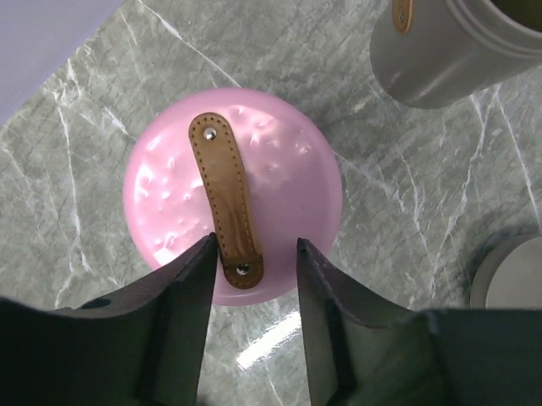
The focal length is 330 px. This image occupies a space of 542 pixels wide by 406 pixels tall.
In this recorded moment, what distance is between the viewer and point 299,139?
0.15 meters

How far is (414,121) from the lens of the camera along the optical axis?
30.2cm

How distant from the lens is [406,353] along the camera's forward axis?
41mm

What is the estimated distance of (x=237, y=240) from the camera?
14.6 centimetres

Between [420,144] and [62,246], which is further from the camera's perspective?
[62,246]

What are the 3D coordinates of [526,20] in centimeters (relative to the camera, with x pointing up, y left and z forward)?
(13.1, -18.2, 23.3)

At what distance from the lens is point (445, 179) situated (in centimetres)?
30.6

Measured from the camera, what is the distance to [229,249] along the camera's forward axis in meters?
0.15

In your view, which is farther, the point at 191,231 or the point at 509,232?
the point at 509,232

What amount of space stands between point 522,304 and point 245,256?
31.0 centimetres

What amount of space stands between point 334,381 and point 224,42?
303mm

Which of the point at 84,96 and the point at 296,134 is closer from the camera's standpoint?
the point at 296,134

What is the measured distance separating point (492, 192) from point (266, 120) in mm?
262

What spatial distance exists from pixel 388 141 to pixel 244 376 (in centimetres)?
27.2

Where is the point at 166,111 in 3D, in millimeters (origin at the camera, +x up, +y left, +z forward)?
(44, 48, 153)

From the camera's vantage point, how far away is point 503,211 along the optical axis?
306 millimetres

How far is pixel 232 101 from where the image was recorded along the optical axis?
14.9cm

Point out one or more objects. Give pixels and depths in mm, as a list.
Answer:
- brown leather strap (227, 199): 147 mm
